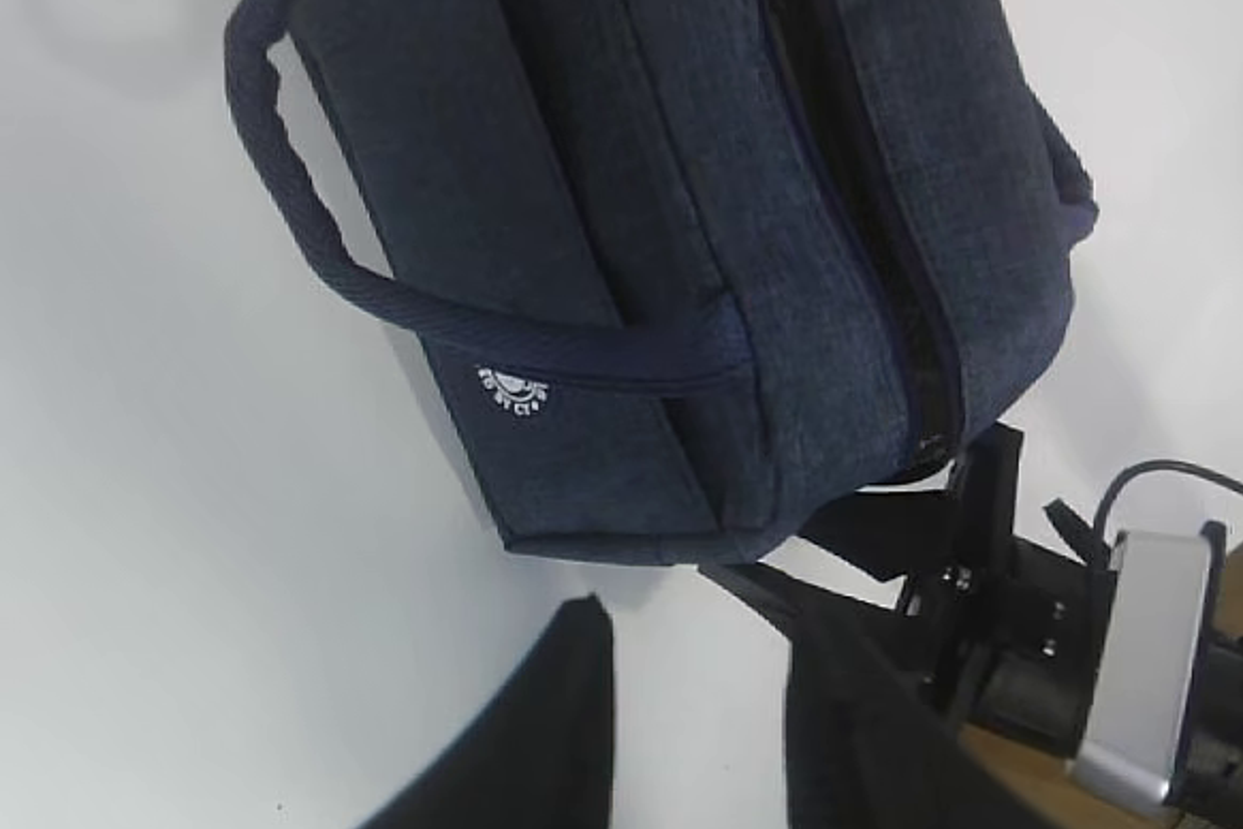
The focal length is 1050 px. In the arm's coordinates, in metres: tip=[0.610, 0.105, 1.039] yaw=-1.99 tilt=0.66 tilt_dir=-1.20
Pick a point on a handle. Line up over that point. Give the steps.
Handle: pixel (695, 351)
Going straight down, the gripper lands at: (312, 557)
Offset right in the image ~ 0.052 m
Offset up in the image ~ 0.055 m
Image right, in the arm's axes = (cos(yaw), sin(yaw)) = (cos(-1.99), sin(-1.99)) = (-0.407, -0.913)
Image up, in the arm's axes = (-sin(yaw), cos(yaw)) = (0.913, -0.407)
Move = offset right * image right + offset up * image up = 0.052 * (-0.407, -0.913) + 0.055 * (0.913, -0.407) = (0.029, -0.070) m
Target = tip + move = (0.610, 0.105) + (0.029, -0.070) = (0.639, 0.035) m
Length of the move = sqrt(0.029**2 + (-0.070)**2) = 0.076 m
Lined up to begin with (within 0.02 m)? 0.076 >= 0.02, so no
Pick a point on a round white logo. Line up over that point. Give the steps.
Round white logo: pixel (520, 404)
Going straight down, the gripper lands at: (312, 557)
Offset right in the image ~ 0.044 m
Offset up in the image ~ 0.048 m
Image right, in the arm's axes = (cos(yaw), sin(yaw)) = (cos(-1.99), sin(-1.99)) = (-0.407, -0.913)
Image up, in the arm's axes = (-sin(yaw), cos(yaw)) = (0.913, -0.407)
Move = offset right * image right + offset up * image up = 0.044 * (-0.407, -0.913) + 0.048 * (0.913, -0.407) = (0.026, -0.060) m
Target = tip + move = (0.610, 0.105) + (0.026, -0.060) = (0.636, 0.045) m
Length of the move = sqrt(0.026**2 + (-0.060)**2) = 0.065 m
Lined up to begin with (within 0.02 m)? 0.065 >= 0.02, so no
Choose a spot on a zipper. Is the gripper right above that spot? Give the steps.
Zipper: pixel (814, 67)
Going straight down, the gripper lands at: (312, 557)
Offset right in the image ~ 0.088 m
Offset up in the image ~ 0.129 m
Image right, in the arm's axes = (cos(yaw), sin(yaw)) = (cos(-1.99), sin(-1.99)) = (-0.407, -0.913)
Image up, in the arm's axes = (-sin(yaw), cos(yaw)) = (0.913, -0.407)
Move = offset right * image right + offset up * image up = 0.088 * (-0.407, -0.913) + 0.129 * (0.913, -0.407) = (0.082, -0.133) m
Target = tip + move = (0.610, 0.105) + (0.082, -0.133) = (0.692, -0.028) m
Length of the move = sqrt(0.082**2 + (-0.133)**2) = 0.156 m
Lined up (within 0.02 m)? 0.156 >= 0.02, so no
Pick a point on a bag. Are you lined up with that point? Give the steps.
Bag: pixel (729, 201)
Going straight down, the gripper lands at: (312, 557)
Offset right in the image ~ 0.055 m
Offset up in the image ~ 0.087 m
Image right, in the arm's axes = (cos(yaw), sin(yaw)) = (cos(-1.99), sin(-1.99)) = (-0.407, -0.913)
Image up, in the arm's axes = (-sin(yaw), cos(yaw)) = (0.913, -0.407)
Move = offset right * image right + offset up * image up = 0.055 * (-0.407, -0.913) + 0.087 * (0.913, -0.407) = (0.057, -0.086) m
Target = tip + move = (0.610, 0.105) + (0.057, -0.086) = (0.667, 0.019) m
Length of the move = sqrt(0.057**2 + (-0.086)**2) = 0.103 m
Lined up (within 0.02 m)? 0.103 >= 0.02, so no
